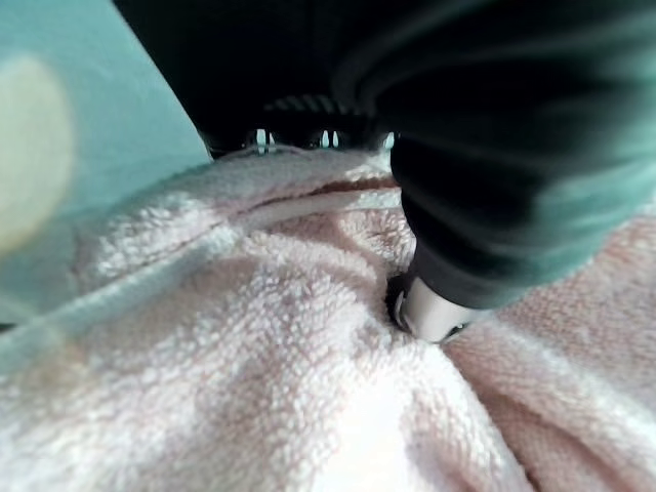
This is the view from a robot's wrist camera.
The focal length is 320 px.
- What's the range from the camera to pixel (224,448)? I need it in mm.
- roughly 84 millimeters
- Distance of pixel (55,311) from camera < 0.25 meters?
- yes
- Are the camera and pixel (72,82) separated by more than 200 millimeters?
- no
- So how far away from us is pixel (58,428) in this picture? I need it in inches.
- roughly 3.3 inches
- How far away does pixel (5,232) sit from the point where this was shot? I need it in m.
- roughly 0.116 meters
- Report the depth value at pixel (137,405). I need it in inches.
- roughly 3.6 inches
